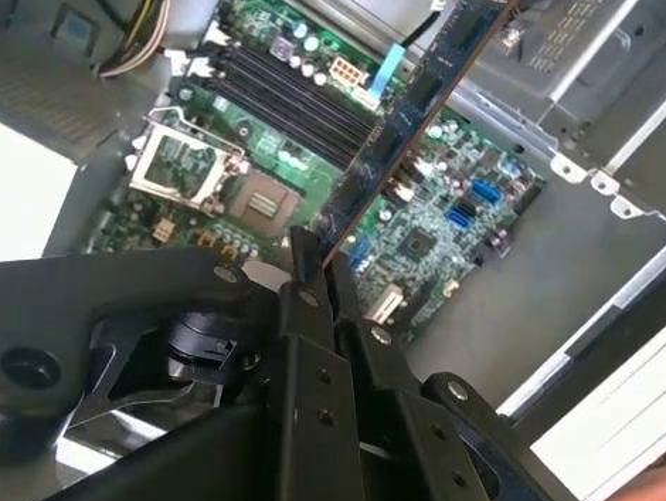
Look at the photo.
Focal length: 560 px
### what depth is the surface at (x=549, y=23) at
27.9 centimeters.

### Check if the surface at (x=553, y=457) is closer to camera than the surface at (x=150, y=7). Write 1 for yes and 0 for no.
0

### In this image, which is closer: the surface at (x=92, y=192) or the surface at (x=534, y=280)?
The surface at (x=92, y=192).

### What depth would a depth sensor at the camera report for the surface at (x=542, y=389)?
28.2 centimeters.

### Find the depth of the surface at (x=44, y=63).
30.7 centimeters.

### Kindly provide the distance between the surface at (x=44, y=63) and the surface at (x=534, y=280).
31.5 centimeters.

